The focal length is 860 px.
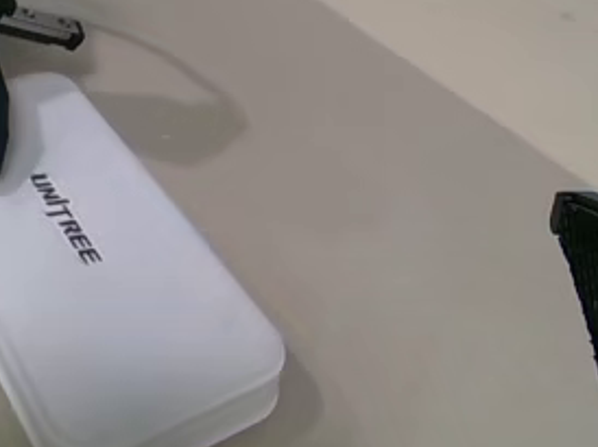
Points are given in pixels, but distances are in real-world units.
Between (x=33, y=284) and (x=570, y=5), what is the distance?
0.39 meters

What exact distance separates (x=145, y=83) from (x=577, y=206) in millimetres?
341

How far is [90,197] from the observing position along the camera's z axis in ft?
1.14

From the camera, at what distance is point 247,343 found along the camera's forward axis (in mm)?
305

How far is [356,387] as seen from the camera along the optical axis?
313mm

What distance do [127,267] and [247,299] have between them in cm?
4.8

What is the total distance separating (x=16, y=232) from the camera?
1.074ft

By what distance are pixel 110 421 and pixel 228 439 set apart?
0.136 ft

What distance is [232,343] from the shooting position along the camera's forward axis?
0.30 metres

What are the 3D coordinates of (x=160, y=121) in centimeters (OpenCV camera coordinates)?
(-6.6, -4.9, 40.1)

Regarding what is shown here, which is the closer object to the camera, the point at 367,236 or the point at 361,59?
the point at 367,236

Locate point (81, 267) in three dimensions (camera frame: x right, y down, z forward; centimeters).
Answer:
(-8.2, 1.7, 32.1)

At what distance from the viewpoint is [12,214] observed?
334 millimetres

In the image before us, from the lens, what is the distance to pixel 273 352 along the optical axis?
0.30 m

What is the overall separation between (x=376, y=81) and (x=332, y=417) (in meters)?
0.21

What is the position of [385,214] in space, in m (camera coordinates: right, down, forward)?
(0.036, -0.004, 0.376)

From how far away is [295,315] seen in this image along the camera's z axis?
0.33 metres

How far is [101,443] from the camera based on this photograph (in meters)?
0.27

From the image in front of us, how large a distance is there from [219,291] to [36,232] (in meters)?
0.08
